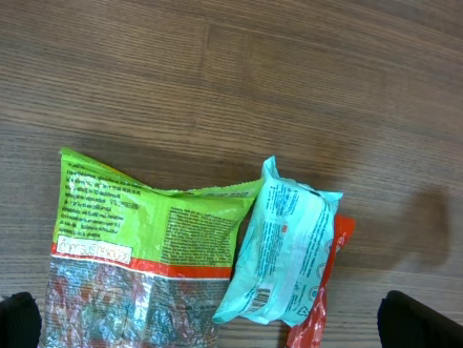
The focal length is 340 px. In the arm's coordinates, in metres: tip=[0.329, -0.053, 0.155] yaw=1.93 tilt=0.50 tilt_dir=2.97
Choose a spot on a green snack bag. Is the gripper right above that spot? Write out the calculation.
Green snack bag: at (143, 247)
Going straight down, the gripper lands at: (154, 232)
Offset right in the image: about -0.008 m
Offset up in the image: about -0.010 m
Image right, in the arm's axes = (cos(yaw), sin(yaw)) = (cos(1.93), sin(1.93)) = (-0.352, 0.936)
Image up, in the arm's axes = (-sin(yaw), cos(yaw)) = (-0.936, -0.352)
Move = offset right * image right + offset up * image up = -0.008 * (-0.352, 0.936) + (-0.010) * (-0.936, -0.352) = (0.012, -0.004) m
Goal = tip + move = (0.329, -0.053) + (0.012, -0.004) = (0.341, -0.057) m
Length of the move = sqrt(0.012^2 + (-0.004)^2) = 0.013 m
Lined up (within 0.02 m)? 0.013 < 0.02, so yes
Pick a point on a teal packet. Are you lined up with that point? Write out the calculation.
Teal packet: at (283, 256)
Going straight down, the gripper lands at: (154, 232)
Offset right in the image: about 0.093 m
Offset up in the image: about -0.019 m
Image right, in the arm's axes = (cos(yaw), sin(yaw)) = (cos(1.93), sin(1.93)) = (-0.352, 0.936)
Image up, in the arm's axes = (-sin(yaw), cos(yaw)) = (-0.936, -0.352)
Move = offset right * image right + offset up * image up = 0.093 * (-0.352, 0.936) + (-0.019) * (-0.936, -0.352) = (-0.015, 0.094) m
Goal = tip + move = (0.329, -0.053) + (-0.015, 0.094) = (0.314, 0.041) m
Length of the move = sqrt((-0.015)^2 + 0.094^2) = 0.095 m
Lined up (within 0.02 m)? 0.095 >= 0.02, so no
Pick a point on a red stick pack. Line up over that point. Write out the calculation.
Red stick pack: at (304, 340)
Going straight down, the gripper lands at: (154, 232)
Offset right in the image: about 0.126 m
Offset up in the image: about -0.096 m
Image right, in the arm's axes = (cos(yaw), sin(yaw)) = (cos(1.93), sin(1.93)) = (-0.352, 0.936)
Image up, in the arm's axes = (-sin(yaw), cos(yaw)) = (-0.936, -0.352)
Move = offset right * image right + offset up * image up = 0.126 * (-0.352, 0.936) + (-0.096) * (-0.936, -0.352) = (0.046, 0.152) m
Goal = tip + move = (0.329, -0.053) + (0.046, 0.152) = (0.375, 0.099) m
Length of the move = sqrt(0.046^2 + 0.152^2) = 0.159 m
Lined up already (within 0.02 m)? 0.159 >= 0.02, so no
